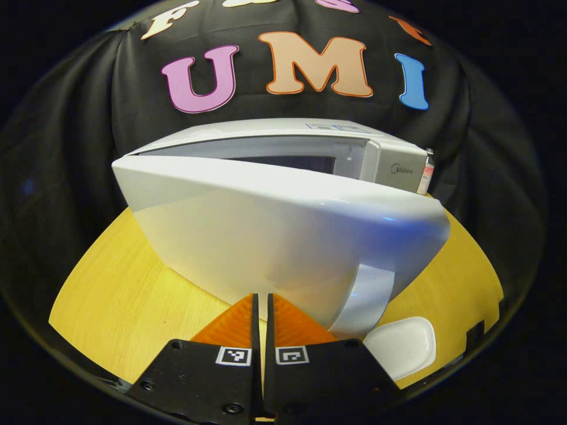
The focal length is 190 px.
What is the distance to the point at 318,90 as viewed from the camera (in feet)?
1.518

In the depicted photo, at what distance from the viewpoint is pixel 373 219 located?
81mm

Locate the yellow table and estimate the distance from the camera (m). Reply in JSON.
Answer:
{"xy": [121, 295], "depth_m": 0.226}

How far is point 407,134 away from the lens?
519 millimetres

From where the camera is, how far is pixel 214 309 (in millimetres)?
247

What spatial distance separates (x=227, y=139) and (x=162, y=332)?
32.8 cm

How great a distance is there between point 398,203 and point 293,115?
56.1 centimetres

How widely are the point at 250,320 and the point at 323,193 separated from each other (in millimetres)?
93

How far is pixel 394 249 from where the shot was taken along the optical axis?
85 millimetres

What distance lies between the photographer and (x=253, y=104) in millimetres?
506

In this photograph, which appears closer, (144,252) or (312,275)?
(312,275)

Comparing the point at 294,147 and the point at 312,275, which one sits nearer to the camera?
the point at 312,275

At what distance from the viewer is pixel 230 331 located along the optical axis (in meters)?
0.082

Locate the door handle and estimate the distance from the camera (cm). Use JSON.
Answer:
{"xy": [367, 298], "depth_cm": 9.0}

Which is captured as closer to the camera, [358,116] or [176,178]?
[176,178]

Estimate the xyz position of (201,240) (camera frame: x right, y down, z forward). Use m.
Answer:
(-0.074, 0.029, 0.159)

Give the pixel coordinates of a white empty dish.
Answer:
[402, 345]

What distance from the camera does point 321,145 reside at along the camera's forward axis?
0.663ft

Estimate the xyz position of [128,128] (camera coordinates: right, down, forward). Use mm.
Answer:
(-611, -397, 496)

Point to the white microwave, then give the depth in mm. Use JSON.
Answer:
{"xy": [393, 168], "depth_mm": 186}

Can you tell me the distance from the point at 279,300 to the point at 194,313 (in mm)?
205
